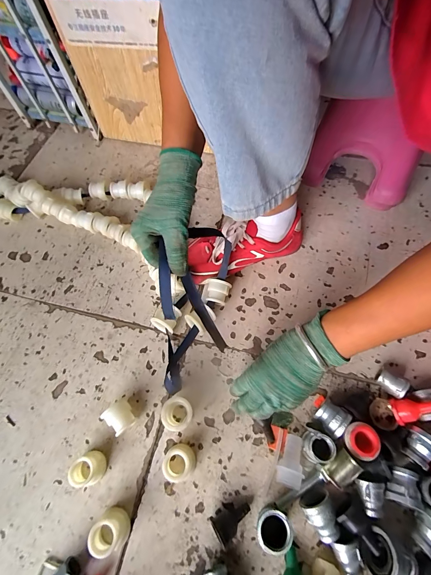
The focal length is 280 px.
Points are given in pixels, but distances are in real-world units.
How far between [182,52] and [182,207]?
14.1cm

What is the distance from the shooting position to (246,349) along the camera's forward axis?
470 mm

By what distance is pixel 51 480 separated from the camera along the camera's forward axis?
1.330ft

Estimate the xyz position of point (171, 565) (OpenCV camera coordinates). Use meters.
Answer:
(-0.055, 0.344, 0.362)

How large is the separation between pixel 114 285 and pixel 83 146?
41.8cm

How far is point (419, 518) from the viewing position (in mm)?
355

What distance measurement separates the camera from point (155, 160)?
2.183ft

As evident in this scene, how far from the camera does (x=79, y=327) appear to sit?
0.496 metres

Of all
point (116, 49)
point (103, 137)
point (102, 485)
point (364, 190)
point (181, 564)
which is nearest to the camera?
point (181, 564)

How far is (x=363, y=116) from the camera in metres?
0.454

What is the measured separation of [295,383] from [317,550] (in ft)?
0.698

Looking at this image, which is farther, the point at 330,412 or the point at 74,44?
the point at 74,44

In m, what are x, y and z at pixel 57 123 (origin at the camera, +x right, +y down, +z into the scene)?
(-0.424, -0.440, 0.730)

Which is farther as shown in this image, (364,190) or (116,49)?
(364,190)

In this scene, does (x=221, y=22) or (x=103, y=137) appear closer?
(x=221, y=22)

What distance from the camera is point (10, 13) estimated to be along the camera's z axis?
1.611ft

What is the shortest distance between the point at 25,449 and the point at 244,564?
0.339m

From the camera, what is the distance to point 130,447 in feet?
1.370

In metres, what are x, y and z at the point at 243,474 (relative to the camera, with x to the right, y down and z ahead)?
(0.039, 0.258, 0.399)

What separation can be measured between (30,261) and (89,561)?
491 millimetres

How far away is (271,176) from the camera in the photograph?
32.1 cm

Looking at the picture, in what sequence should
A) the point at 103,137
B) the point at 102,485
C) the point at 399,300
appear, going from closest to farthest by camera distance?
the point at 399,300
the point at 102,485
the point at 103,137

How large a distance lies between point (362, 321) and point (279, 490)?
0.860 ft
